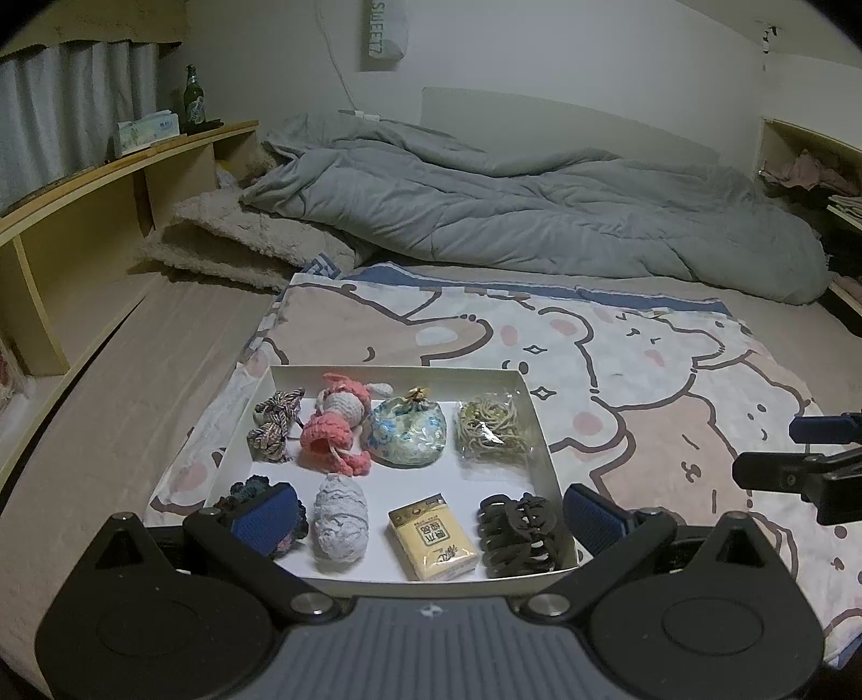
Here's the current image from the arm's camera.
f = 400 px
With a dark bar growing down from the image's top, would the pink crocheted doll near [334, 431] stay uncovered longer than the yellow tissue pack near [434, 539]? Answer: No
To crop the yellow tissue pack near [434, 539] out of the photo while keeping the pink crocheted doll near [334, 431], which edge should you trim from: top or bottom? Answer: Bottom
